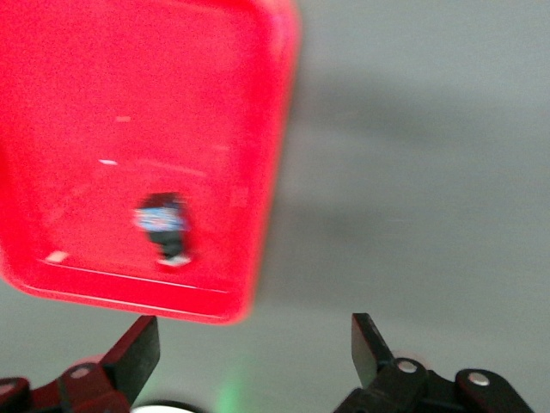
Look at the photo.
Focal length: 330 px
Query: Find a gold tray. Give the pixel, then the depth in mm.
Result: not visible
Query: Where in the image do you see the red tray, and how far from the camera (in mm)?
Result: (130, 87), 266 mm
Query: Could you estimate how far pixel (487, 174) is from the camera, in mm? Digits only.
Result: 291
